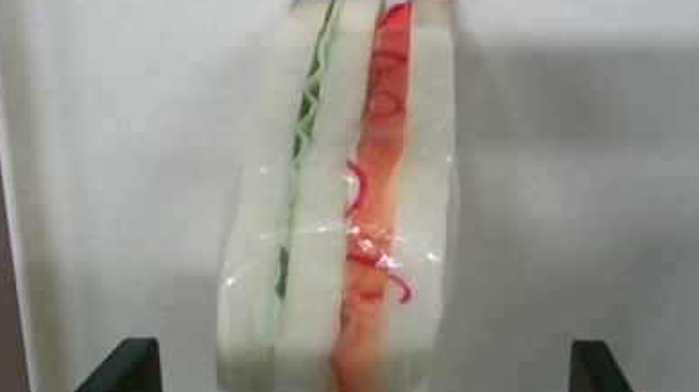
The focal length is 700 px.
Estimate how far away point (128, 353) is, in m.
0.137
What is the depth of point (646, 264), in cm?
21.6
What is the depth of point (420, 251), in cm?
13.0
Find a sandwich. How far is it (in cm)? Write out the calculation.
Location: (337, 280)
Edges: (220, 259), (443, 280)
Apparent size = sqrt((443 - 220)**2 + (280 - 259)**2) = 224 px
Real size ~ 4.3 cm
Depth = focal length * real size / apparent size = 700 * 4.3 / 224 = 13.4 cm
